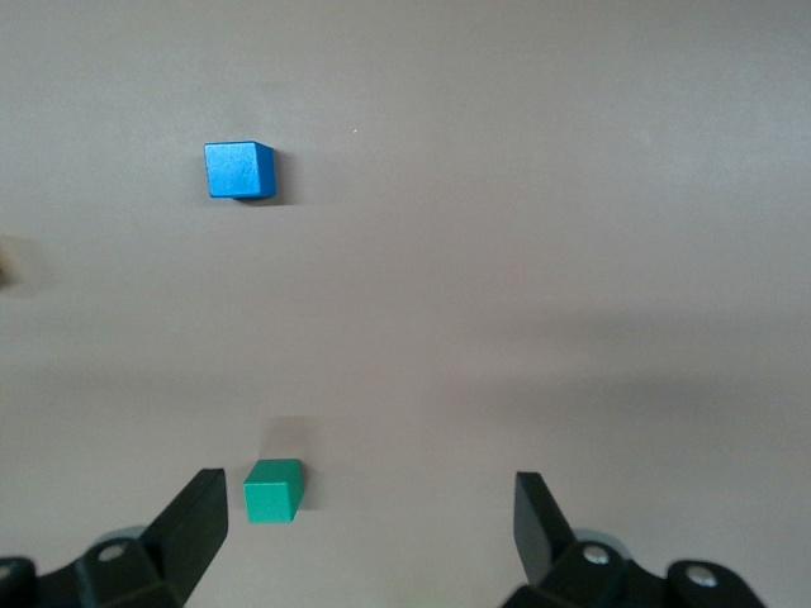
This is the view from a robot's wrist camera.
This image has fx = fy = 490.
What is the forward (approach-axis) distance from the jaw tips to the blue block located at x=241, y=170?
30.5 cm
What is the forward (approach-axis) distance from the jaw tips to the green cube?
33.9 cm
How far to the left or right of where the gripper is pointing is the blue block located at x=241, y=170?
Left by 14.0 cm
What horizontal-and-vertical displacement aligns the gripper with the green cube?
Left by 12.9 cm, down by 17.3 cm
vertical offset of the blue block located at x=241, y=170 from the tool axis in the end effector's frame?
Up by 15.0 cm
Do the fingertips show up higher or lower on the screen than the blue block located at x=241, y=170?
Lower
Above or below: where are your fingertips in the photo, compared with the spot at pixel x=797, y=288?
Below
